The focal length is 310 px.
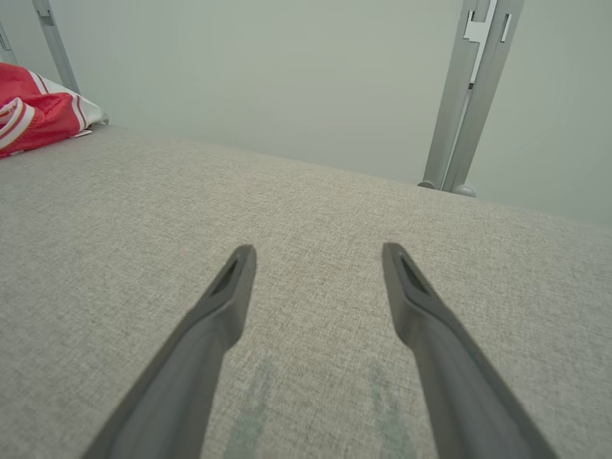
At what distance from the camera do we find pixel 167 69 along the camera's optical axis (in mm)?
705

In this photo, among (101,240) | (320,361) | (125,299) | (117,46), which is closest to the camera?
(320,361)

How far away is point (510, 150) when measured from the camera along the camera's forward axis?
504 millimetres

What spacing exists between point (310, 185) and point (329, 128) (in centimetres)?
36.6

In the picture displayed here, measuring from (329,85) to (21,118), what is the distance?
1.479 ft

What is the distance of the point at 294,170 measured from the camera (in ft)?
1.046

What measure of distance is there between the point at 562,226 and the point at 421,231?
0.434 feet

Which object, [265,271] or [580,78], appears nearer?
[265,271]

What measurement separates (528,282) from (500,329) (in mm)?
50

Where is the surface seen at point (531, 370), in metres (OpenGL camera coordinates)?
(0.102, -0.064, -0.138)

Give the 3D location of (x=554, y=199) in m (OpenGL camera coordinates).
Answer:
(0.412, 0.049, -0.508)

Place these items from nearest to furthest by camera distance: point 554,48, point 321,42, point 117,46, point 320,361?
point 320,361
point 554,48
point 321,42
point 117,46

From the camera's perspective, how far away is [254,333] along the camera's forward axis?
0.496ft

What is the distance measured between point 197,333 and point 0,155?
42.4cm

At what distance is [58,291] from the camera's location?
173mm

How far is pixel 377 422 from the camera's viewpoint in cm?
12.0

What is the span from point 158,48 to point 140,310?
2.399 ft

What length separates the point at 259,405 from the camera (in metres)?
0.124

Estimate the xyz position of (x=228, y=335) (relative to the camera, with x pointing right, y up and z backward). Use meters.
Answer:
(-0.020, -0.028, -0.082)

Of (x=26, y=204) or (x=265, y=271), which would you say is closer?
(x=265, y=271)

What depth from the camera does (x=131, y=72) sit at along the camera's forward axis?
0.757 m

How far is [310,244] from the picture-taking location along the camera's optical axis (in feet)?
0.681

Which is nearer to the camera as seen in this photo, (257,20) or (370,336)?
(370,336)
